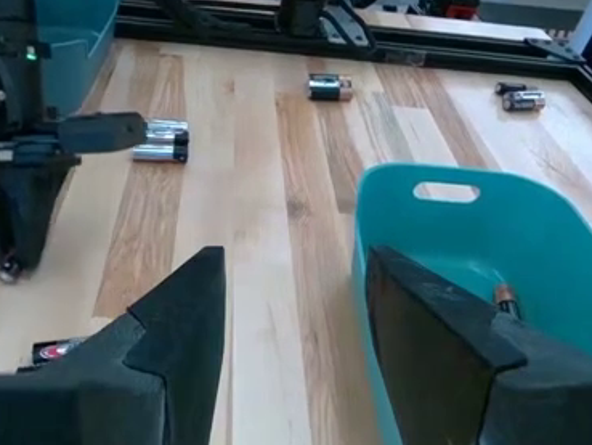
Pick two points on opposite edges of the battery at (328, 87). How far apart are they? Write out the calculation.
True size ≈ 4.9 cm
Edge pixels: (308, 87), (352, 87)
Size in the image = 352 − 308 = 44 px
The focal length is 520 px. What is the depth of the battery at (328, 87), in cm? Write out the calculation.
Distance = focal length × true size / size in the image = 520 × 4.9 / 44 = 57.9 cm
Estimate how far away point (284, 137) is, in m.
0.510
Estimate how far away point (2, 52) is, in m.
0.293
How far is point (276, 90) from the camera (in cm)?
57.9
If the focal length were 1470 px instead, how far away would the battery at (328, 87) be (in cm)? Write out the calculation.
Distance = focal length × true size / size in the image = 1470 × 4.9 / 44 = 163.7 cm
